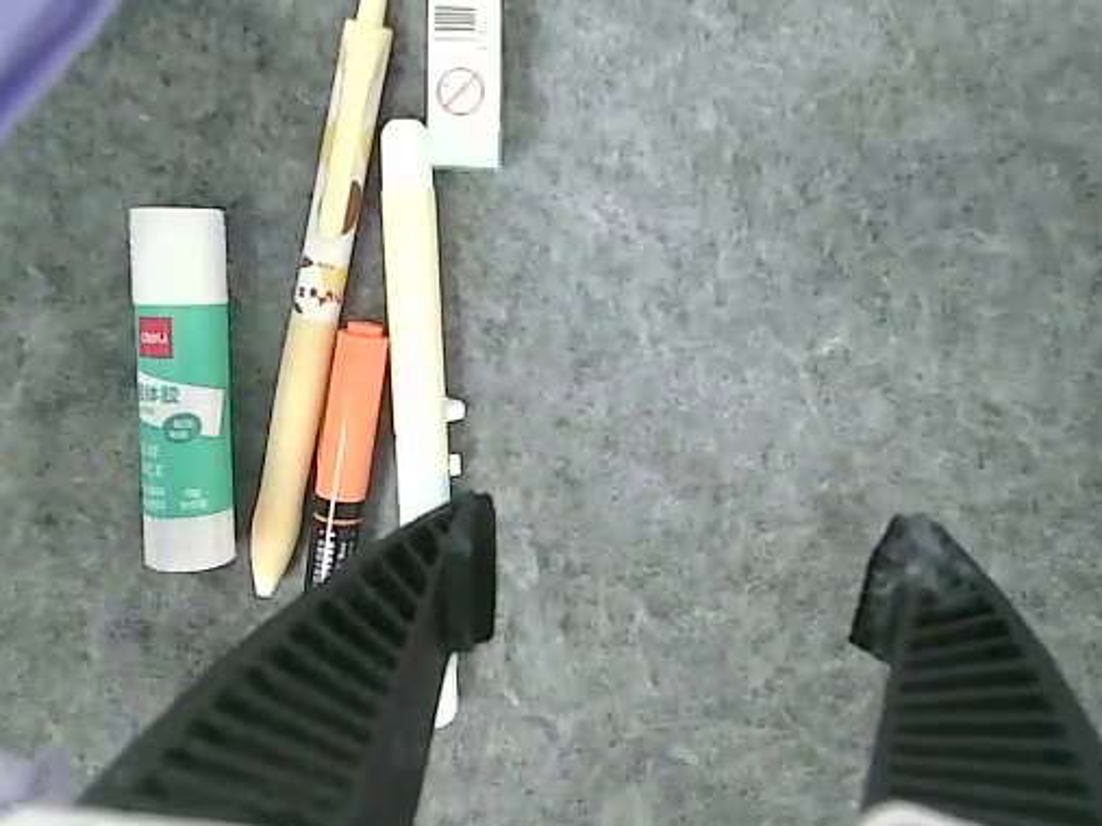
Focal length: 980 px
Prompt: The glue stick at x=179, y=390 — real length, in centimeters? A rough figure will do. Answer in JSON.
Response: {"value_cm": 8}

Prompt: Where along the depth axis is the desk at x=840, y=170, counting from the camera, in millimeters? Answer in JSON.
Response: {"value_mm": 230}

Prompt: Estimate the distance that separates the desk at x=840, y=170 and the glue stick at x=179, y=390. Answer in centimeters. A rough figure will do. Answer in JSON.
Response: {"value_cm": 16}

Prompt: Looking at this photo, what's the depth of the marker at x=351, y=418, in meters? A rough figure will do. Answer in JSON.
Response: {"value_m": 0.22}

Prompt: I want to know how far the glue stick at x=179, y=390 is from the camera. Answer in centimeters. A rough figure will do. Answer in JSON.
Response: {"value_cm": 22}

